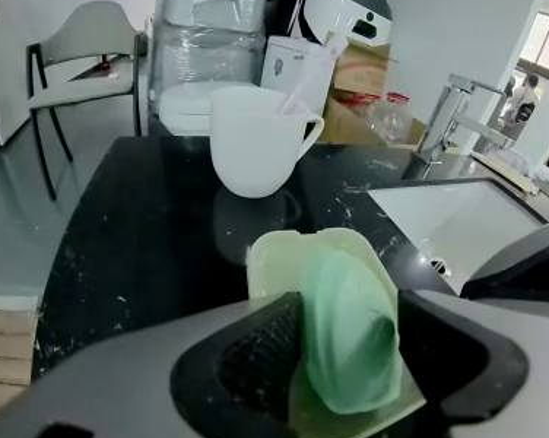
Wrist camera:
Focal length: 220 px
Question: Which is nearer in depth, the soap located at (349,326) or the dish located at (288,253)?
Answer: the soap

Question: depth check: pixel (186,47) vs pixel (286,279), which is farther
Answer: pixel (186,47)

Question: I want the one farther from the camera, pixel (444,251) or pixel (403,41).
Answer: pixel (403,41)

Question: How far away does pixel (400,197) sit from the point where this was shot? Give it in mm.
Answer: 290 mm

